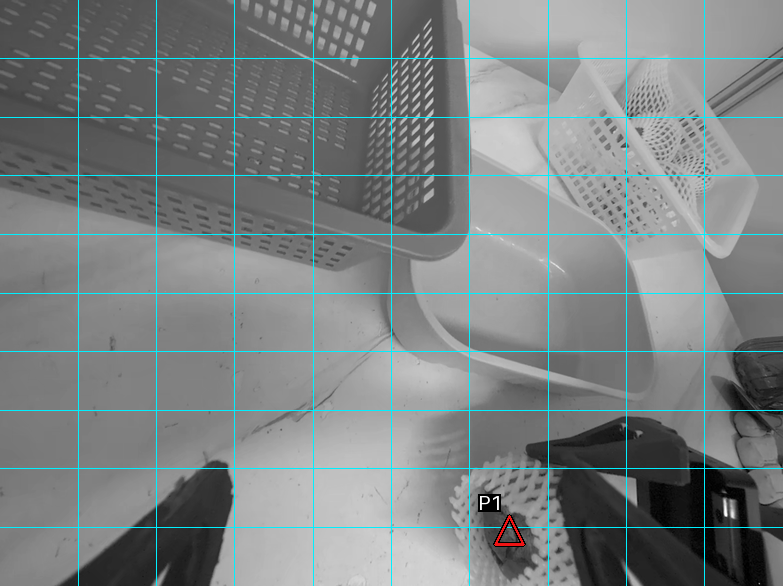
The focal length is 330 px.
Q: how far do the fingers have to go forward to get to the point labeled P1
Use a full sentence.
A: The remaining forward travel before the fingers are even with the point labeled P1 is 4.5 centimeters.
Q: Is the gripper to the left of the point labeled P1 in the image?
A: Yes.
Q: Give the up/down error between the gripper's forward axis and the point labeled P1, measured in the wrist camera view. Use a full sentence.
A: Looking through the wrist camera, the vertical separation between the gripper's forward line and the point labeled P1 is 10.1 centimeters down.
